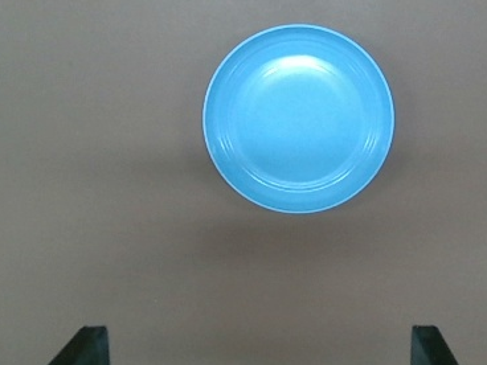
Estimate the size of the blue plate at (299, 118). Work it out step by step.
Actual size: about 19.8 cm
Edge pixels: (203, 118), (393, 118)
Apparent size = 393 - 203 = 190 px
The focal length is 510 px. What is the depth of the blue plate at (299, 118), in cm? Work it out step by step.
Depth = focal length * actual size / apparent size = 510 * 19.8 / 190 = 53.1 cm
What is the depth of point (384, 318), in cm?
59.9
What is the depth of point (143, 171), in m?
0.565
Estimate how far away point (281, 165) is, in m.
0.557
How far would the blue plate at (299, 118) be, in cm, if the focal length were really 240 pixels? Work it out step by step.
Depth = focal length * actual size / apparent size = 240 * 19.8 / 190 = 25.0 cm
